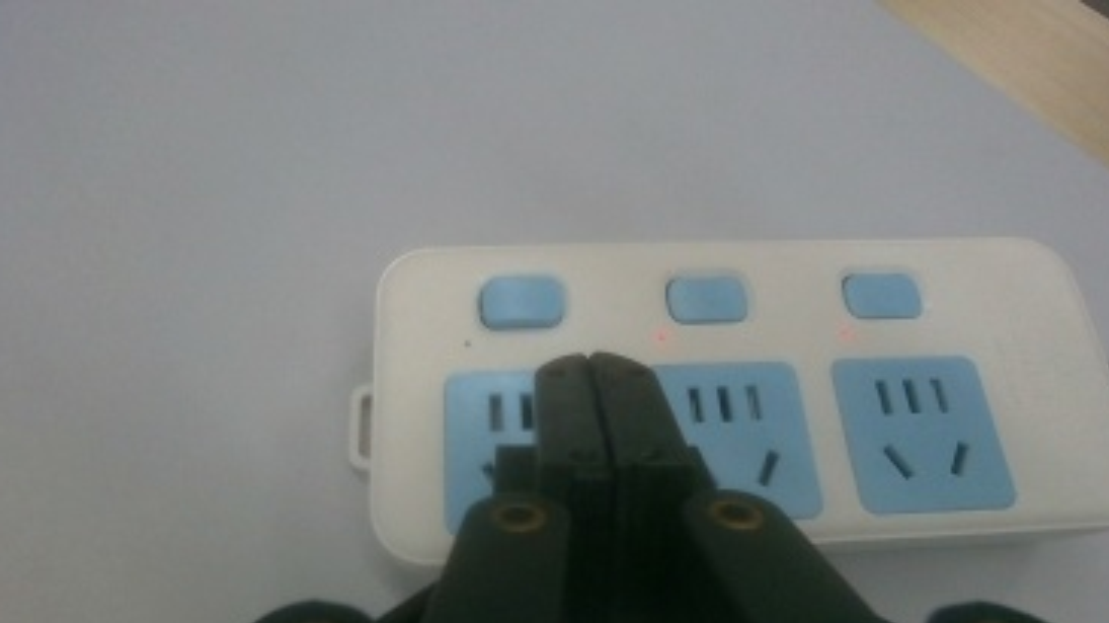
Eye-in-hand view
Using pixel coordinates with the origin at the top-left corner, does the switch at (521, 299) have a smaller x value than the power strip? yes
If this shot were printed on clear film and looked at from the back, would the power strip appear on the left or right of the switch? left
